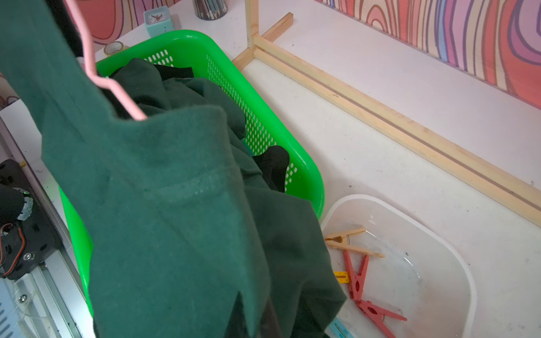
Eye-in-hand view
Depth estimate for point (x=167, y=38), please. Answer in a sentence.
The camera is separated from point (x=167, y=38) by 35.7cm.
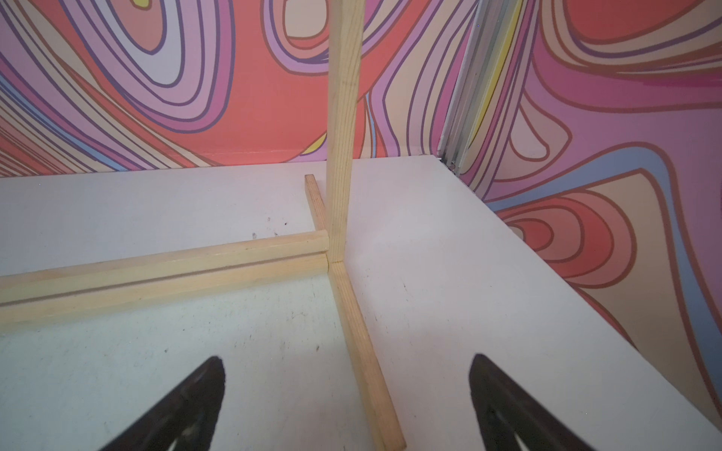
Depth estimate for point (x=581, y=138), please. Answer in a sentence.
The camera is separated from point (x=581, y=138) by 27.8cm.
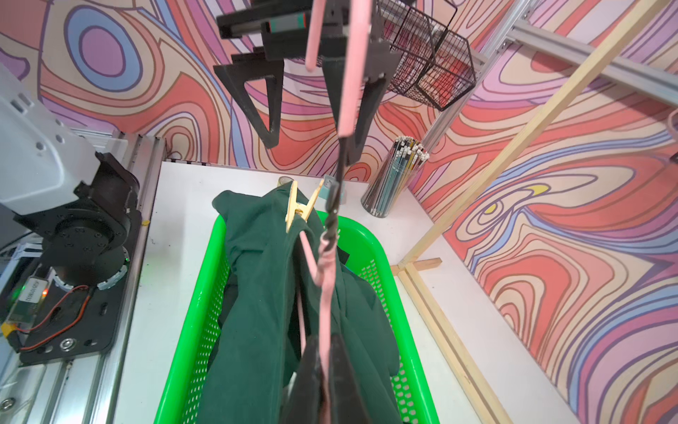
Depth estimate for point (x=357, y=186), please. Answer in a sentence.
The camera is separated from point (x=357, y=186) by 69.8cm.
